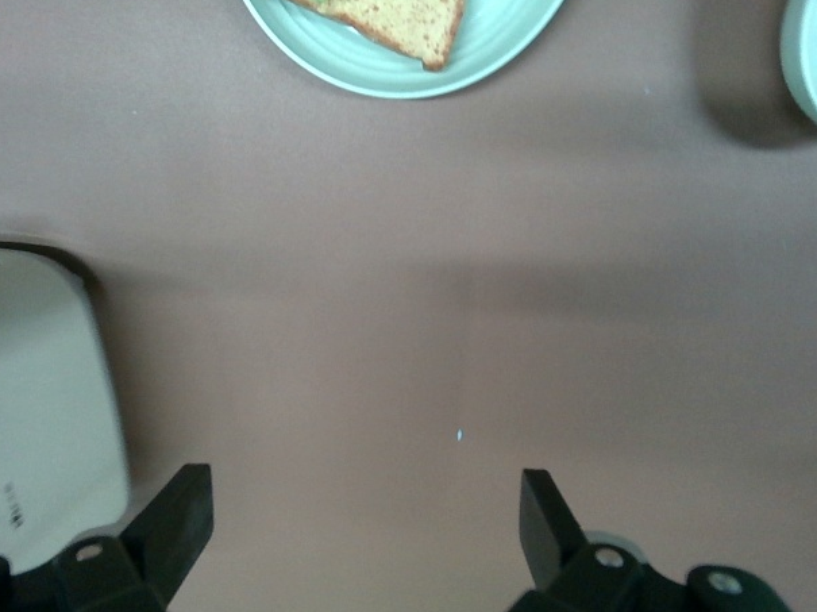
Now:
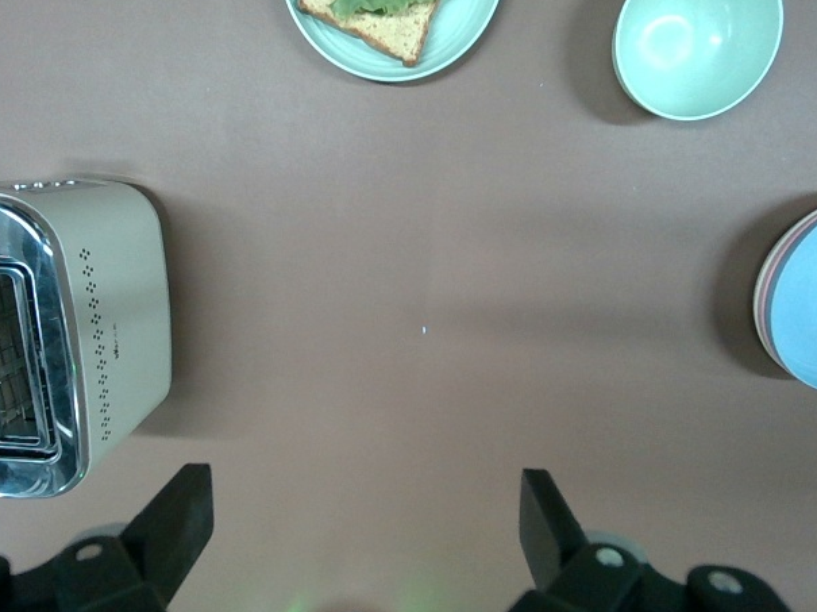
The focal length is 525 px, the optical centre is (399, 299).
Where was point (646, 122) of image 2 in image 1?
[816, 142]
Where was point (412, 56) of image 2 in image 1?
[438, 55]
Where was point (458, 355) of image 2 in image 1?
[506, 467]
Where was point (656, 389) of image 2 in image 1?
[789, 516]
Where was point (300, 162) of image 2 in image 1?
[276, 215]
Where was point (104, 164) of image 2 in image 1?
[9, 219]
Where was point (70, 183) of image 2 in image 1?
out of view
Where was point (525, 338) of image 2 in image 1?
[602, 448]
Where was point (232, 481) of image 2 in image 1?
[221, 594]
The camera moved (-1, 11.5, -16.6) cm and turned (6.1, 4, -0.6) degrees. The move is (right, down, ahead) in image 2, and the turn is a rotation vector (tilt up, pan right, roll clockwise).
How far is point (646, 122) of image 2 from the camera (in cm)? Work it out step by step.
Match in image 1: (816, 142)
Lens distortion: small
Without the rotation = (816, 142) rotated by (-6.1, -4, 0.6) degrees = (751, 211)
Parallax in x = 751 - 646 = 105 px
Pixels from centre = 751 - 399 = 352 px
Depth = (focal length × move right - pixels from centre × move ahead) / parallax = (525 × (-1) - 352 × (-16.6)) / 105 = (-525 - (-5843.2)) / 105 = 5318.2 / 105 = 50.6 cm
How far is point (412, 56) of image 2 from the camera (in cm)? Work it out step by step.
Match in image 1: (438, 55)
Lens distortion: small
Without the rotation = (438, 55) rotated by (-6.1, -4, 0.6) degrees = (403, 121)
Parallax in y = 121 - 56 = 65 px
Pixels from centre = 121 - 299 = -178 px
Depth = (focal length × move down - pixels from centre × move ahead) / parallax = (525 × 11.5 - (-178) × (-16.6)) / 65 = (6037.5 - 2954.8) / 65 = 3082.7 / 65 = 47.4 cm
